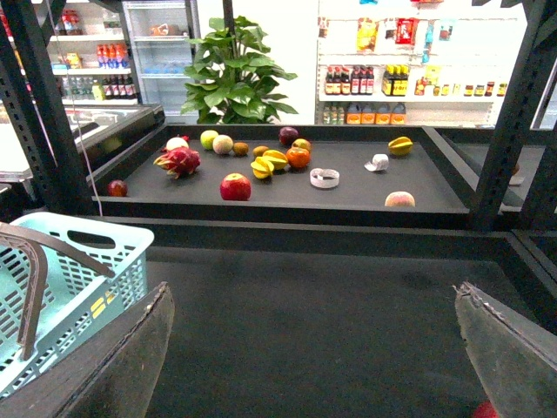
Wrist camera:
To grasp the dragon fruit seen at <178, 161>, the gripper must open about 92 mm.
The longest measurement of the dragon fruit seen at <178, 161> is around 134 mm.
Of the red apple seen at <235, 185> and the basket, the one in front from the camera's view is the basket.
